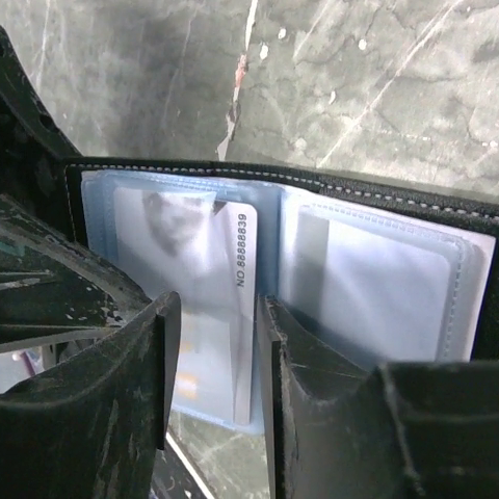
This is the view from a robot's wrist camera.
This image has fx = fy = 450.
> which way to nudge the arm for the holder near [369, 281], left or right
Right, judging by the image.
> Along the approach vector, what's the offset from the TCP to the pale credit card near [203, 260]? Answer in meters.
Looks like 0.012 m.
